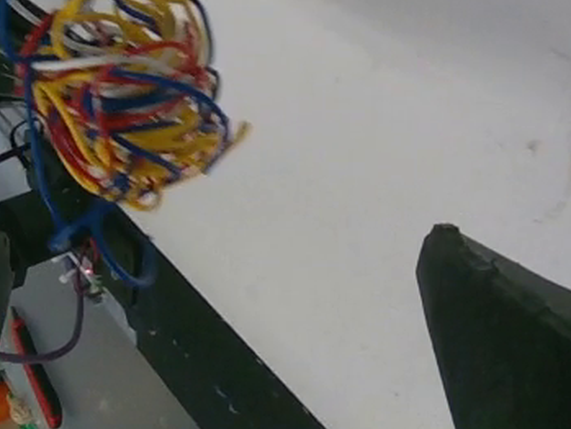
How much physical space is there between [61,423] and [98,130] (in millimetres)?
786

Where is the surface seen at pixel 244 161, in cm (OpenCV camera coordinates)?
(-2.4, -3.1, 40.5)

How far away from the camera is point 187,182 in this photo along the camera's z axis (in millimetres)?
462

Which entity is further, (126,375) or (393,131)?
(126,375)

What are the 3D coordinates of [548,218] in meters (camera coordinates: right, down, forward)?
(0.097, 0.001, 0.272)

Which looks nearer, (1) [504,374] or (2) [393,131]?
(1) [504,374]

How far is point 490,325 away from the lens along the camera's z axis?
11.6 cm

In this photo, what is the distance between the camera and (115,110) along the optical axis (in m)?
0.170

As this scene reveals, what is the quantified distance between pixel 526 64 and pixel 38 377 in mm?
778

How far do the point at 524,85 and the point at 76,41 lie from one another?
16.5 cm

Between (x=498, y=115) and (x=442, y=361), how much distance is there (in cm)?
15.4

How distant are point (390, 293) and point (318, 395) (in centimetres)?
10.9

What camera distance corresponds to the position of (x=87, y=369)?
750 millimetres

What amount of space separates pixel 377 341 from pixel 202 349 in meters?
0.191

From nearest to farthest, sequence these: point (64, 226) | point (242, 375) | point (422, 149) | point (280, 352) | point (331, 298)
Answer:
point (422, 149) < point (331, 298) < point (280, 352) < point (242, 375) < point (64, 226)

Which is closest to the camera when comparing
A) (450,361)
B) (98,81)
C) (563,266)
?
(450,361)

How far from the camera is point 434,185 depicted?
0.307m

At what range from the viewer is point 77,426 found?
2.783 ft

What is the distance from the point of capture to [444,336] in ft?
0.457

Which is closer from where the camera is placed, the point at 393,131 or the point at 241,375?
the point at 393,131

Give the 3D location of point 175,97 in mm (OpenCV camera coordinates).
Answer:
(-28, -29, 173)

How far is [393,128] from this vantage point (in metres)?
0.314

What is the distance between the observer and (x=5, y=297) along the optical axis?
143mm
